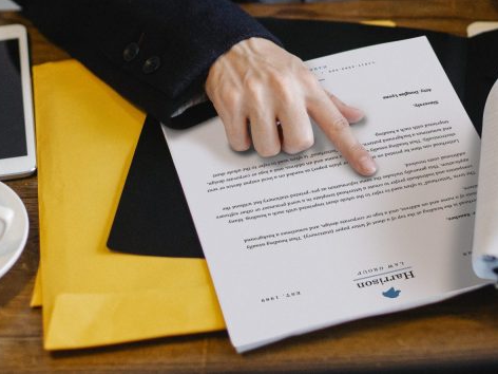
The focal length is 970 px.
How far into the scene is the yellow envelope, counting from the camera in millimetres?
689

